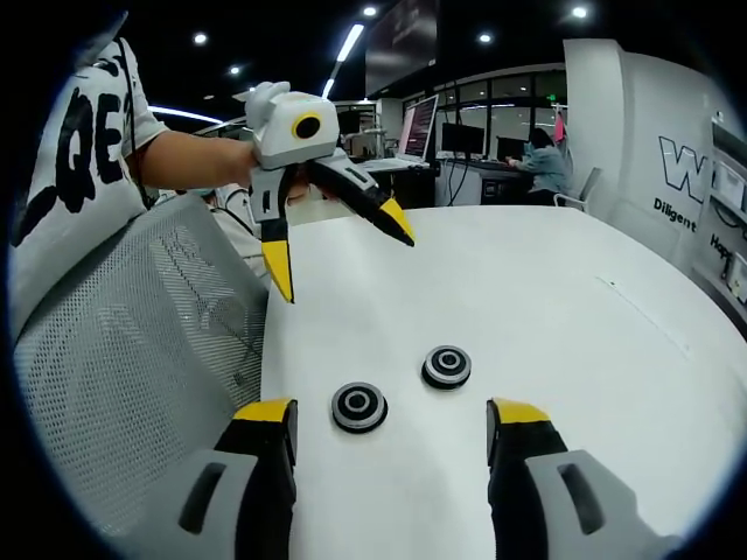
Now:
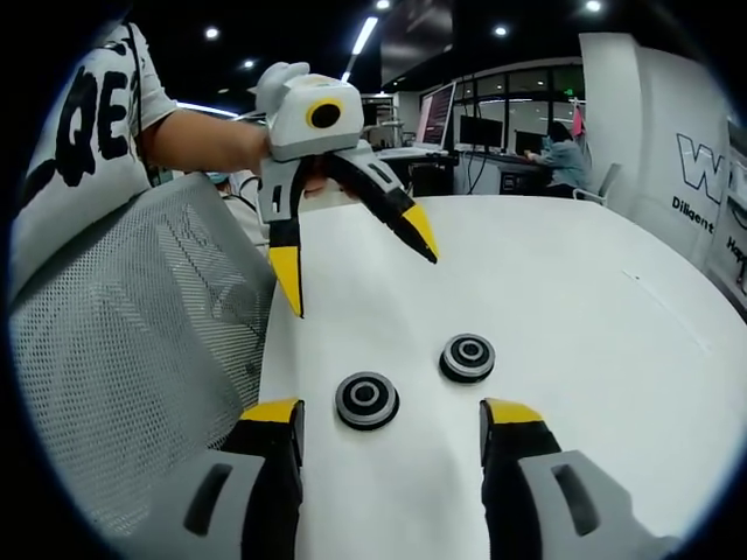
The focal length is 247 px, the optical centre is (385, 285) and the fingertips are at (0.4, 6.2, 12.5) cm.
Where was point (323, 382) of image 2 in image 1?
[318, 390]
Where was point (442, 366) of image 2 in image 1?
[424, 375]
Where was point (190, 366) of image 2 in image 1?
[190, 378]
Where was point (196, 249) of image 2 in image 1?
[186, 262]
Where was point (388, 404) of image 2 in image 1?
[377, 410]
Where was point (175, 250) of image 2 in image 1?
[168, 265]
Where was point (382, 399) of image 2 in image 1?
[372, 406]
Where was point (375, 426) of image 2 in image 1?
[367, 430]
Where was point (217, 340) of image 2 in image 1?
[210, 352]
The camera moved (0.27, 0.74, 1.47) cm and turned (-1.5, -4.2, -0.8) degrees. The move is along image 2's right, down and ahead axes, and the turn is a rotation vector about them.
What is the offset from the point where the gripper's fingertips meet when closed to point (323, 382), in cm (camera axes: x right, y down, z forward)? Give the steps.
Same point in image 1: (318, 390)
Lens distortion: too large to triangulate
Depth by eye ≈ 18.3 cm
Right of the camera ≈ -4.9 cm
Down from the camera ≈ 7.7 cm
Offset = (right, down, depth) - fingertips = (-4.9, 7.7, 18.3) - (0.4, 6.2, 12.5) = (-5.3, 1.5, 5.8) cm
Would closing now pinch that exact spot? no
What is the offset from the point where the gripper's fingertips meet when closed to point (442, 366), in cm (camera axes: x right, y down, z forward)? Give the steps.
Same point in image 1: (424, 375)
Lens distortion: small
Without the rotation = (424, 375) rotated by (1.5, 4.2, 0.8) degrees = (441, 370)
Parallax in y = 370 - 366 = 4 px, too small to triangulate
Depth by eye ≈ 18.3 cm
Right of the camera ≈ 4.5 cm
Down from the camera ≈ 6.4 cm
Offset = (right, down, depth) - fingertips = (4.5, 6.4, 18.3) - (0.4, 6.2, 12.5) = (4.1, 0.2, 5.8) cm
Would closing now pinch that exact spot? no
